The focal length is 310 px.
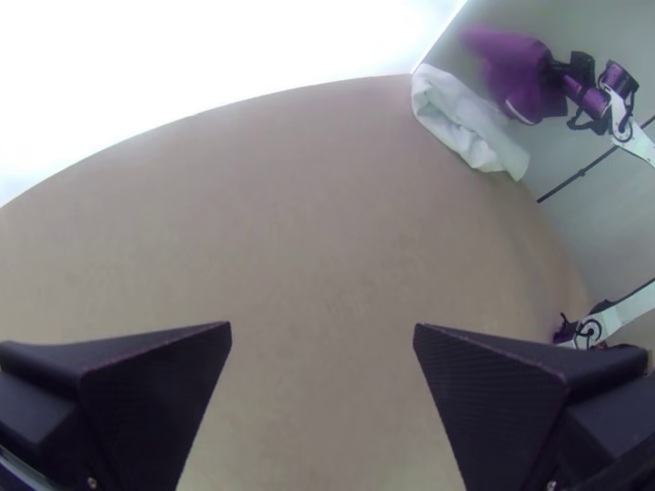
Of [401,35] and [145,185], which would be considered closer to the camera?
[145,185]

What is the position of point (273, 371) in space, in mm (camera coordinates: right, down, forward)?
(-56, 130, 302)

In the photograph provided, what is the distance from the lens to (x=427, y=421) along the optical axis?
0.335 meters

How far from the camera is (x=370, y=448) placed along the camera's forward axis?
299mm

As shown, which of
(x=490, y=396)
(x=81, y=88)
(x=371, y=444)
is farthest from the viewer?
(x=81, y=88)

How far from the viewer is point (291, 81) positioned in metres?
0.778

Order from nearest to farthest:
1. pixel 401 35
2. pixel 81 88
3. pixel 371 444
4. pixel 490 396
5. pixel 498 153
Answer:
pixel 490 396 < pixel 371 444 < pixel 81 88 < pixel 498 153 < pixel 401 35

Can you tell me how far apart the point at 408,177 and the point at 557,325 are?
0.438 meters

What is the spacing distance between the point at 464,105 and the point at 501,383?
0.697 meters

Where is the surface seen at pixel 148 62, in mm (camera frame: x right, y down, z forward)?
(-346, -362, 464)

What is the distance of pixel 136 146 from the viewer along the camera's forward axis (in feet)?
1.129

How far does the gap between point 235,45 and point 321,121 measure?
31.7 cm

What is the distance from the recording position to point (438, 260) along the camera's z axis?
443 mm

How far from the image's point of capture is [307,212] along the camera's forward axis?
1.295 feet

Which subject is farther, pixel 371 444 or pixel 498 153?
pixel 498 153

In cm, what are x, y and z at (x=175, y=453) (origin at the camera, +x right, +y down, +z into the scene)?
(-4.1, 5.7, 6.4)

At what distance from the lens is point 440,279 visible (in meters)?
0.430

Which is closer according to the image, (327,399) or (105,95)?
(327,399)

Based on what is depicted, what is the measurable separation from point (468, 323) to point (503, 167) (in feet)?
1.172

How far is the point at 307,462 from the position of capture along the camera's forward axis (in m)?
0.271

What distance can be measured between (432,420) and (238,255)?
31.4 centimetres

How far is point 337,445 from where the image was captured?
0.951 feet

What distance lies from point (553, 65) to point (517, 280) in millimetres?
419
